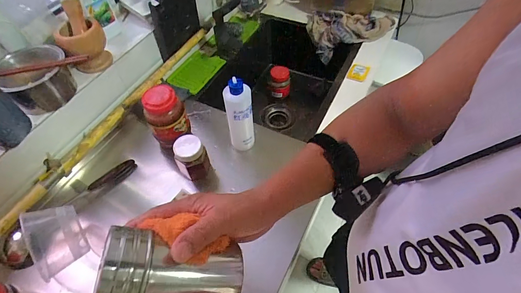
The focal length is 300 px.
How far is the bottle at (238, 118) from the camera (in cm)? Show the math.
Endpoints: (235, 76), (240, 151)
Actual size ≈ 18.1 cm
Size in the image = √((240 - 235)² + (151 - 76)²) = 75 px
Depth = focal length · actual size / size in the image = 300 · 18.1 / 75 = 72.4 cm
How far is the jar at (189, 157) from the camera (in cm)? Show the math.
Endpoints: (183, 135), (198, 180)
Actual size ≈ 11.4 cm
Size in the image = √((198 - 183)² + (180 - 135)²) = 47 px
Depth = focal length · actual size / size in the image = 300 · 11.4 / 47 = 72.8 cm
